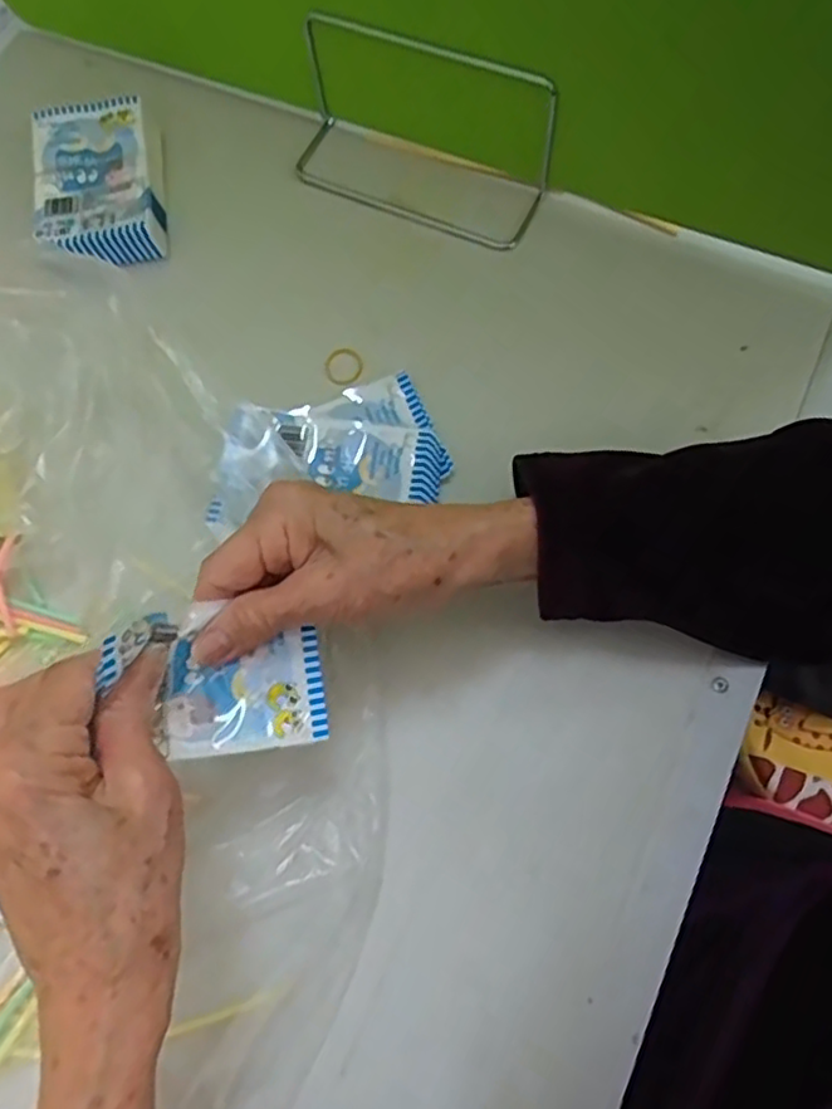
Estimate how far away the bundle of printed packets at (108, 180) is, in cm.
46.4
